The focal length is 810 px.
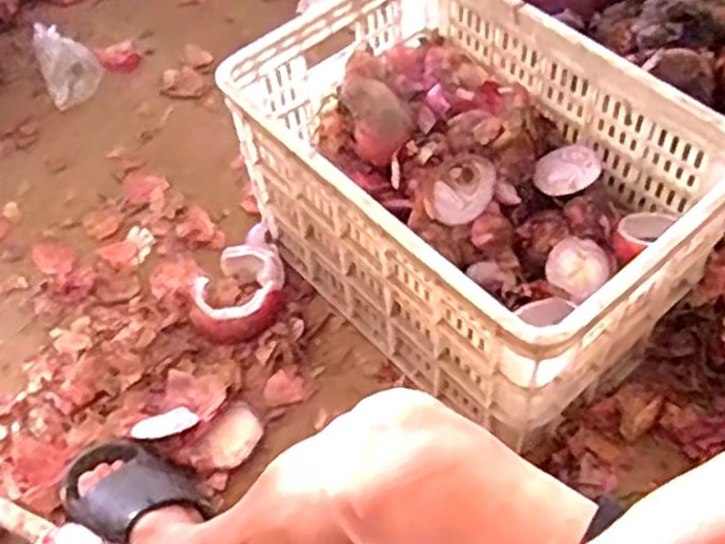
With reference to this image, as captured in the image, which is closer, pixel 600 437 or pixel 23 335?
pixel 600 437

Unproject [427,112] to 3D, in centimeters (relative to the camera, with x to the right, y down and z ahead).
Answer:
(8.4, -20.6, 103.7)

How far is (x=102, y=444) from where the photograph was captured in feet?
3.045

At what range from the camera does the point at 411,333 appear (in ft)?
3.041

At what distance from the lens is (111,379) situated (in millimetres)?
1010

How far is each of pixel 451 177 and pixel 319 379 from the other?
300mm

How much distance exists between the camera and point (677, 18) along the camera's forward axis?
102.5 centimetres

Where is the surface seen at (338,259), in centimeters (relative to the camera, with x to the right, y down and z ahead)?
(-2.9, -1.5, 97.5)

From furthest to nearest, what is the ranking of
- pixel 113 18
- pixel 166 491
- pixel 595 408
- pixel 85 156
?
1. pixel 113 18
2. pixel 85 156
3. pixel 595 408
4. pixel 166 491

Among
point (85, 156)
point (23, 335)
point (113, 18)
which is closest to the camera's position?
point (23, 335)

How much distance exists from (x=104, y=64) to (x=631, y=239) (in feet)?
3.036

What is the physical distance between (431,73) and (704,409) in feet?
1.743

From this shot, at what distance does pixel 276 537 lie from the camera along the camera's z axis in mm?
646

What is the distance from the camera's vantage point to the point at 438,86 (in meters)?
1.007

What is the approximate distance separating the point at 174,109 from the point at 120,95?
4.23 inches

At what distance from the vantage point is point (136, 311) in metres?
1.070

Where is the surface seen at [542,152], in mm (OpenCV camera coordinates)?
(231, -154, 1030)

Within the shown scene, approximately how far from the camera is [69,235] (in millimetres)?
1185

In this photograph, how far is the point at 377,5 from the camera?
1.069 metres

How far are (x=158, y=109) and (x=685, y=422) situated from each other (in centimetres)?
91.7

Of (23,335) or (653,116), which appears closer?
(653,116)

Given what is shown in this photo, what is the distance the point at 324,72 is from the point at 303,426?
459 mm
